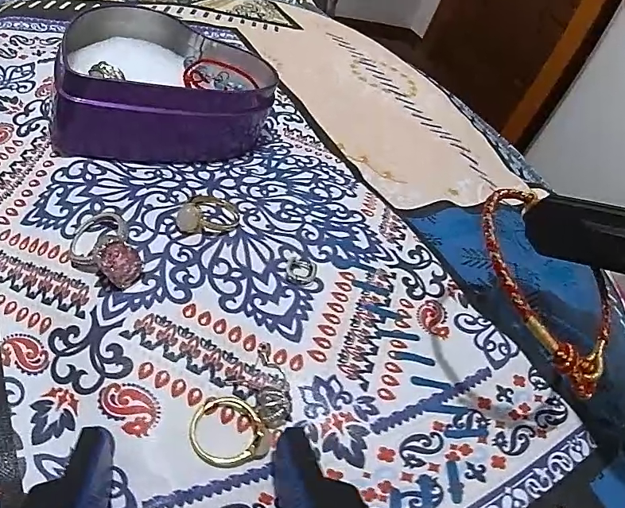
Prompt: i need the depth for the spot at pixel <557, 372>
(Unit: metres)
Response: about 0.155 metres

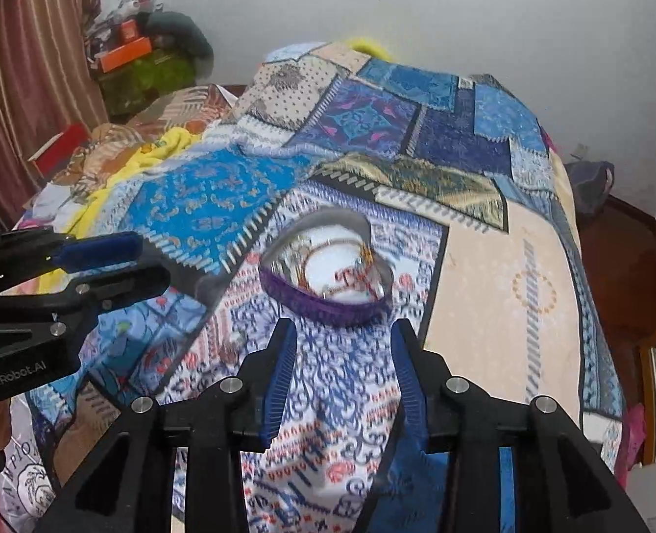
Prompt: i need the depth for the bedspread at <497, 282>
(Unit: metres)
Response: about 0.256 metres

